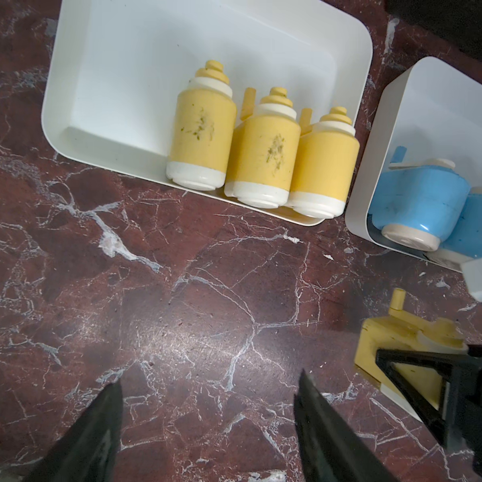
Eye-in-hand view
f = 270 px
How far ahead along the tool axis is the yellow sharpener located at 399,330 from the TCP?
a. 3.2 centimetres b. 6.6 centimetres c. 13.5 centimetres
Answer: c. 13.5 centimetres
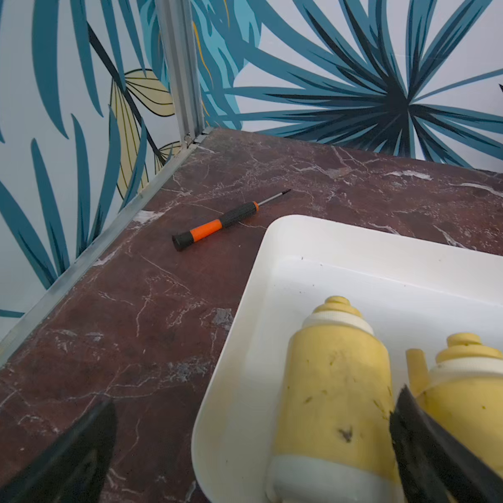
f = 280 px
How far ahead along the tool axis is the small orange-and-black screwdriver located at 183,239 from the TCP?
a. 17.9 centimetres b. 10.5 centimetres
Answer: a. 17.9 centimetres
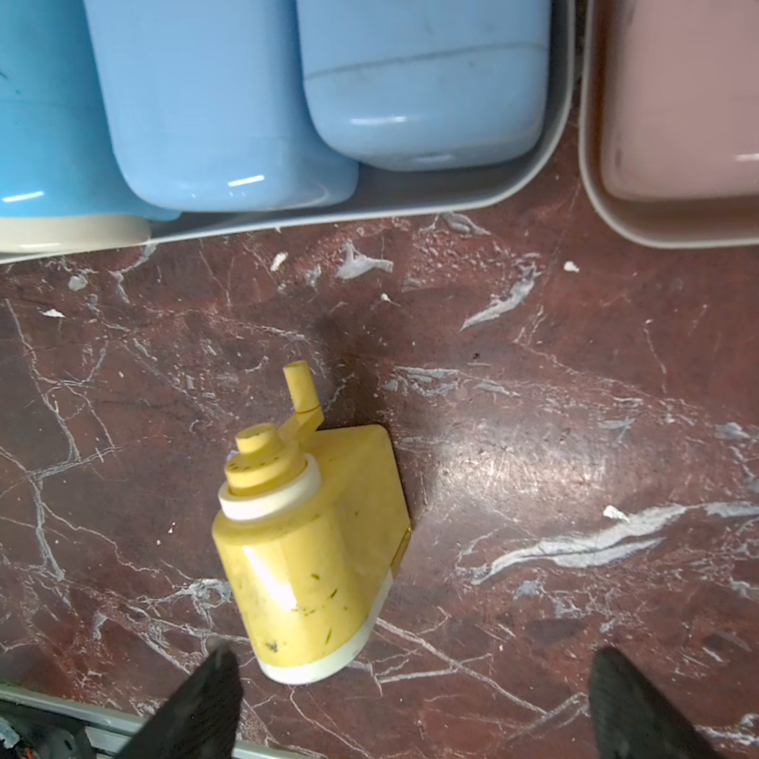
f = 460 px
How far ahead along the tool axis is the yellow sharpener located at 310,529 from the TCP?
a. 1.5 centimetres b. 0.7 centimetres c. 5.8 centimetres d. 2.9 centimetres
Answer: c. 5.8 centimetres
